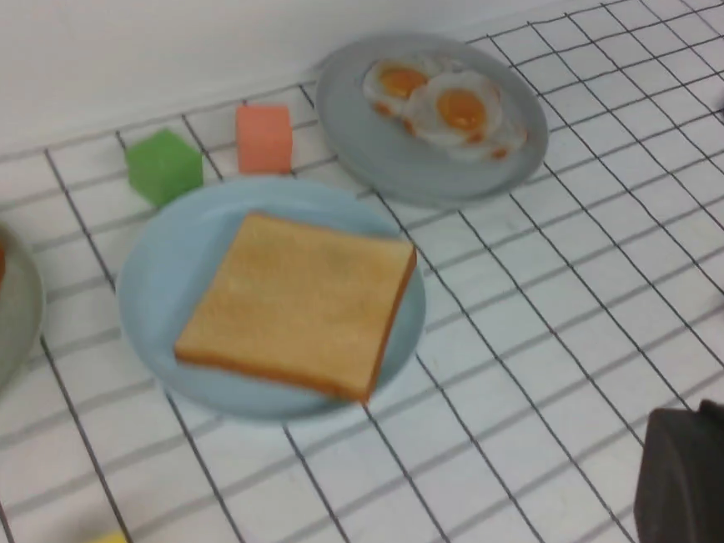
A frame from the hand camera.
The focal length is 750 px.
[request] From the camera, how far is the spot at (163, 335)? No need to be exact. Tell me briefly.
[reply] From the lens, the spot at (163, 335) is about 45 cm away.
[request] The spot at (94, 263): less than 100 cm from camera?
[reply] Yes.
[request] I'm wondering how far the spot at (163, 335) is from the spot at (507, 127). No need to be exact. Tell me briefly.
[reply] The real-world distance between the spot at (507, 127) and the spot at (163, 335) is approximately 33 cm.
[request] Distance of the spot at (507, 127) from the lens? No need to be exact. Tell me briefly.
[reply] Along the camera's viewing axis, the spot at (507, 127) is 61 cm out.
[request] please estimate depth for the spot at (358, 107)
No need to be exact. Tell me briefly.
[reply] The spot at (358, 107) appears at a camera distance of 61 cm.
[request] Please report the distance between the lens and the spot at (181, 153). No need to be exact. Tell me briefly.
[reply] From where the picture was taken, the spot at (181, 153) is about 50 cm away.
